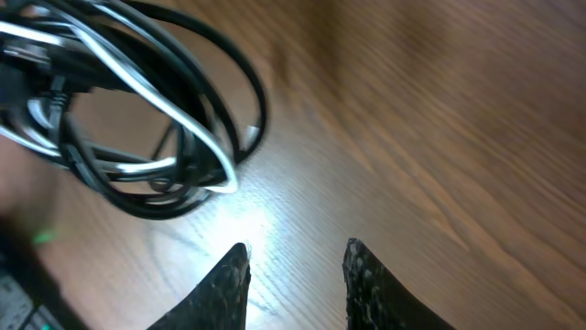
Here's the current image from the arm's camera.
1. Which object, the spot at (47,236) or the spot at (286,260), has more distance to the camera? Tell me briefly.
the spot at (47,236)
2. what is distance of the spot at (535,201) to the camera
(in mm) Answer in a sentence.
The depth is 253 mm.
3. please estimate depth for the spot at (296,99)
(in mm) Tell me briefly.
About 302 mm.
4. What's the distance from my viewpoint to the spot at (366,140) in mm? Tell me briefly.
Estimated at 286 mm.
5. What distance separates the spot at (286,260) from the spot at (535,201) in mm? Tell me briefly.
Estimated: 233 mm.
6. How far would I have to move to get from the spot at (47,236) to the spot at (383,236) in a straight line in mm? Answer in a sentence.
I get 427 mm.
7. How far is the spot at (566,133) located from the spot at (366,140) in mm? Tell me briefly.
Somewhere around 162 mm.
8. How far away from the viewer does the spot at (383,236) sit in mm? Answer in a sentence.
The depth is 285 mm.
